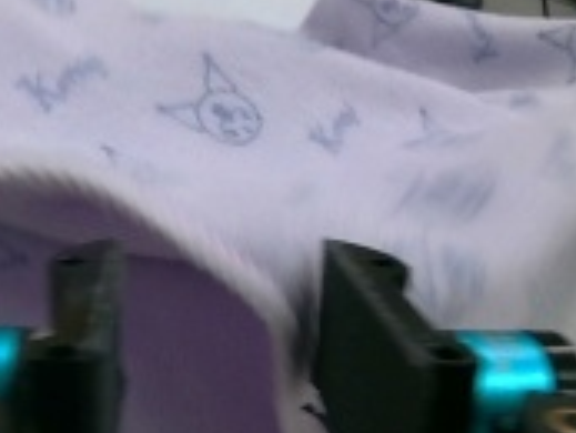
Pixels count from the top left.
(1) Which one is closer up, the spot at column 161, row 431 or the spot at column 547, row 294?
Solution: spot at column 161, row 431
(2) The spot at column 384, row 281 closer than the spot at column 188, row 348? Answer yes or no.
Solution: yes
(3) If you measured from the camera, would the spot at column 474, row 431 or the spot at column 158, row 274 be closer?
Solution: spot at column 474, row 431
